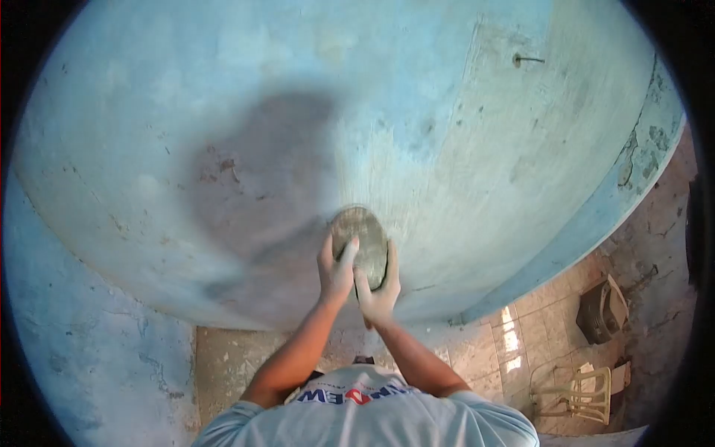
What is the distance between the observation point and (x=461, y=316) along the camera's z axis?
1.402m

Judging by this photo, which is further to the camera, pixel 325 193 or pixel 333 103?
pixel 325 193

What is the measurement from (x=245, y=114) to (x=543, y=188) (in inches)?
25.98

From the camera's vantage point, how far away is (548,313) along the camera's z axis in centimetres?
132.9

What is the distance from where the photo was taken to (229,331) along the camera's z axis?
135.8 centimetres

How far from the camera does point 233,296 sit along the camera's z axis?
2.610 ft

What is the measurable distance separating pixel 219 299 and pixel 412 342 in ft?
2.689

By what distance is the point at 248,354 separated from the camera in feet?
4.196

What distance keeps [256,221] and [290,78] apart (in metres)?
0.308

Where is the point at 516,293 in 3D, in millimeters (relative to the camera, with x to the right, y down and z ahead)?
(796, 300, 900)

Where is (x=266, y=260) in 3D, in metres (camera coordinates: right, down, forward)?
(-0.252, 0.080, 0.614)

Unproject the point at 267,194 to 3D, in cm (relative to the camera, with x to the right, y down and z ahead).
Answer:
(-15.9, -6.9, 39.2)

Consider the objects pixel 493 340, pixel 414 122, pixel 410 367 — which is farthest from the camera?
pixel 493 340

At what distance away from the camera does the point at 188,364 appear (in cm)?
108.8

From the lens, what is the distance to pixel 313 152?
13.11 inches

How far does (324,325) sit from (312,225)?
0.694 feet

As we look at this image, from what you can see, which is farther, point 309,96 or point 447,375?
point 447,375

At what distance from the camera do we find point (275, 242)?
1.761 ft

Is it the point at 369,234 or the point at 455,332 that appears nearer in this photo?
the point at 369,234

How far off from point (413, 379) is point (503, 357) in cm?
142.3

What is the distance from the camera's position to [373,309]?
414mm

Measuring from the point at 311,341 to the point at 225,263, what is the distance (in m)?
0.387

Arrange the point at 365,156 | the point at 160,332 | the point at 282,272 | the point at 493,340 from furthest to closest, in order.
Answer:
the point at 493,340, the point at 160,332, the point at 282,272, the point at 365,156
